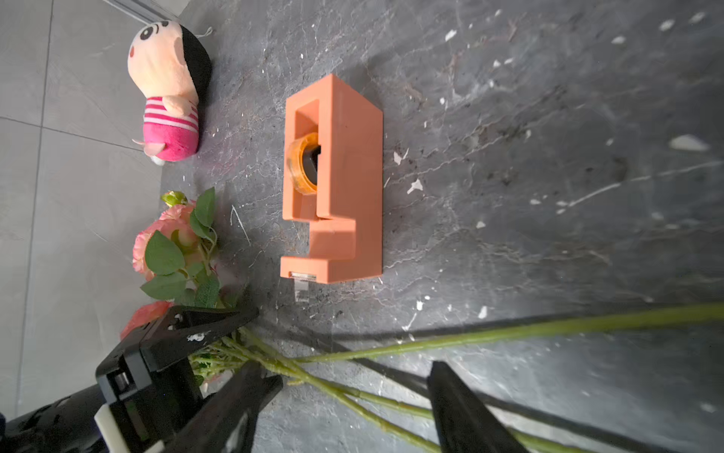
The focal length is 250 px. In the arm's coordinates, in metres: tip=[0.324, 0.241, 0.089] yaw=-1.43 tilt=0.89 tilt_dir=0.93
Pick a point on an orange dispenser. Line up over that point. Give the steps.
Orange dispenser: pixel (333, 129)
Where the gripper would land: (436, 328)
Error right in the image ≈ -0.032 m
Error up in the image ≈ 0.107 m
Image right, in the arm's axes = (cos(yaw), sin(yaw)) = (cos(-1.43), sin(-1.43)) = (0.140, -0.990)
Image up, in the arm's axes = (-sin(yaw), cos(yaw)) = (0.990, 0.140)
Move = error right × image right + error up × image up = -0.032 × (0.140, -0.990) + 0.107 × (0.990, 0.140) = (0.101, 0.047) m
Goal = tip + move = (0.324, 0.241) + (0.101, 0.047) = (0.425, 0.288) m
Length of the move = √(0.101² + 0.047²) = 0.111 m
Lined up already (within 0.02 m)? 0.111 ≥ 0.02, so no
